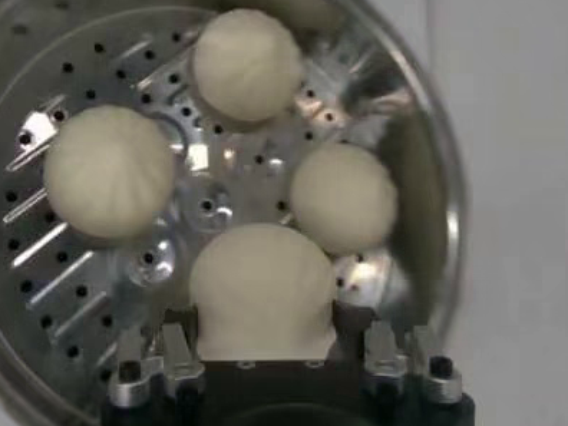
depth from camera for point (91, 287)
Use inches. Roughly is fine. Point (91, 287) sits 11 inches from the camera.
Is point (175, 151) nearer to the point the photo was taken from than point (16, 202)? No
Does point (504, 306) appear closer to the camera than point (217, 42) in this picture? No
